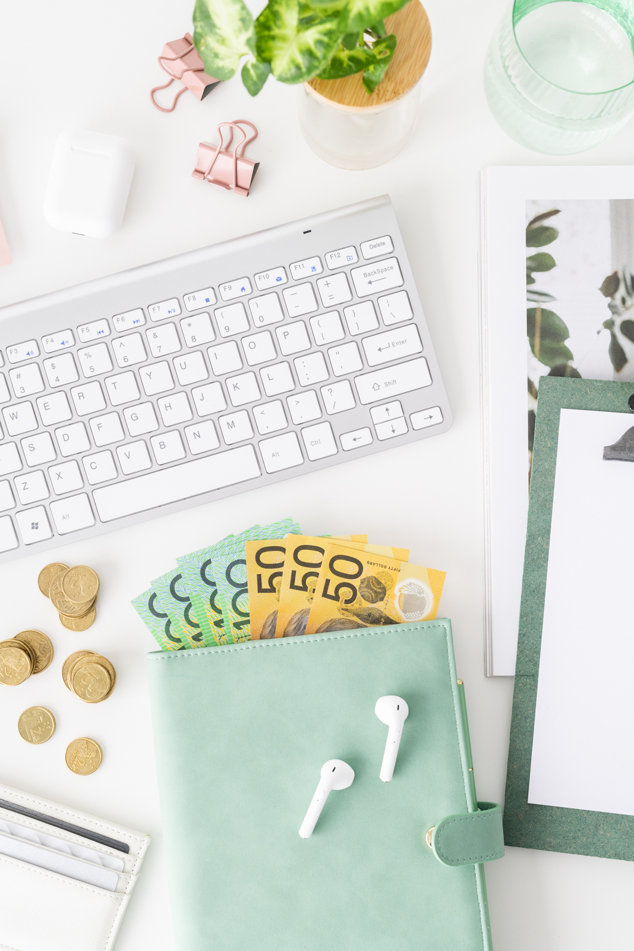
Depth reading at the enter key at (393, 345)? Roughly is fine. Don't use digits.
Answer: Eighteen inches.
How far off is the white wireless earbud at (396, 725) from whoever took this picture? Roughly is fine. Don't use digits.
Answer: Sixteen inches.
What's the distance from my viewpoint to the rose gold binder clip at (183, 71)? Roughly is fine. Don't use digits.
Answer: Eighteen inches.
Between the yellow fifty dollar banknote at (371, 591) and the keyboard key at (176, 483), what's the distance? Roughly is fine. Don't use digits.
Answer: Four inches.
